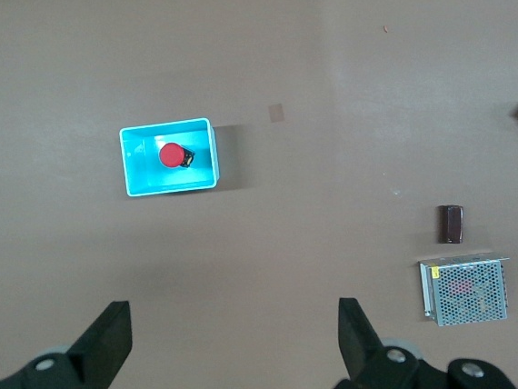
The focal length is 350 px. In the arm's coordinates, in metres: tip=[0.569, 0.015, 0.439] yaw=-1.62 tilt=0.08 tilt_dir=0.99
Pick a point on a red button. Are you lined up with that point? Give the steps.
Red button: at (172, 154)
Where the gripper would land: (272, 198)
Gap right in the picture: about -0.148 m
Gap up in the picture: about 0.078 m
Picture right, in the arm's axes = (cos(yaw), sin(yaw)) = (cos(-1.62), sin(-1.62)) = (-0.049, -0.999)
Picture up, in the arm's axes = (-sin(yaw), cos(yaw)) = (0.999, -0.049)
Move = gap right * picture right + gap up * picture up = -0.148 * (-0.049, -0.999) + 0.078 * (0.999, -0.049) = (0.085, 0.144) m
New position = tip + move = (0.569, 0.015) + (0.085, 0.144) = (0.654, 0.159) m
Length of the move = sqrt(0.085^2 + 0.144^2) = 0.167 m
Lined up (within 0.02 m)? 0.167 >= 0.02, so no
